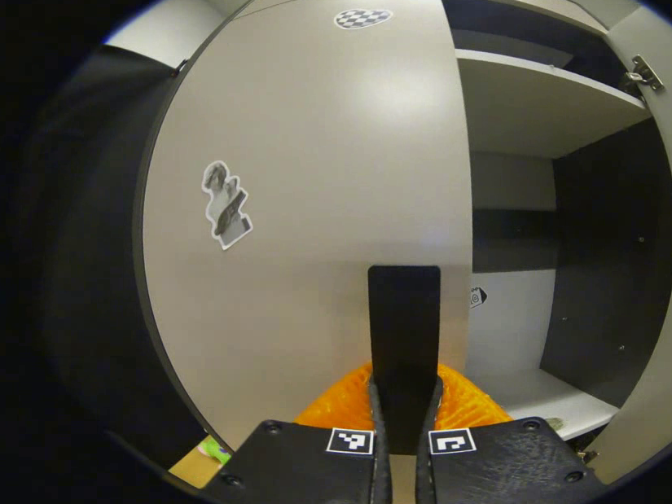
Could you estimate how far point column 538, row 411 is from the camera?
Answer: Its depth is about 19.9cm.
